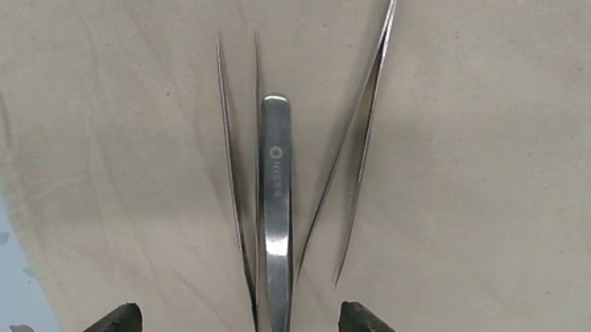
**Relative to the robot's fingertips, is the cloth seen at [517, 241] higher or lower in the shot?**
higher

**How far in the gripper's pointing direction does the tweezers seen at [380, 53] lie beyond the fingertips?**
73 mm

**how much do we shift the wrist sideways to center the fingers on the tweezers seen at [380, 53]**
right by 45 mm

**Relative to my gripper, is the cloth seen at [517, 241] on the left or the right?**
right

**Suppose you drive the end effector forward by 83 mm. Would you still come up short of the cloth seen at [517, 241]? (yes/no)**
no

